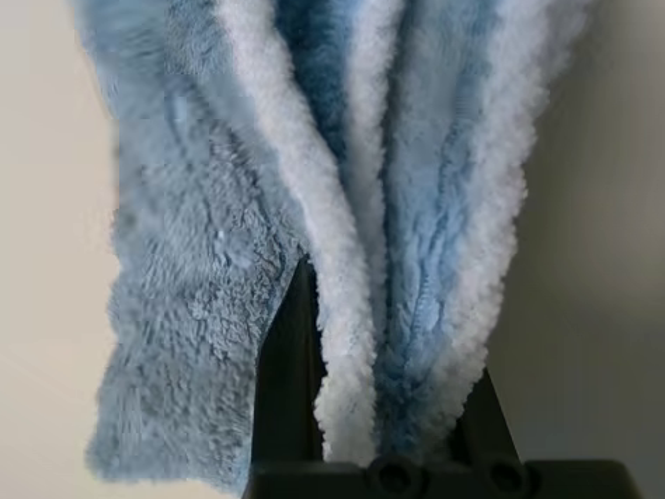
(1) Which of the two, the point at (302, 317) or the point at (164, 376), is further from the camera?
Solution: Probably the point at (164, 376).
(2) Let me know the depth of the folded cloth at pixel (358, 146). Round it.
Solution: Estimated at 11 cm.
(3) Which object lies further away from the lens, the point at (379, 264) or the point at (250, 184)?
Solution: The point at (250, 184), by depth.
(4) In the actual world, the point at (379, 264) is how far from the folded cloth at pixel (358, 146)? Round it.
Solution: I'd say 2 cm.
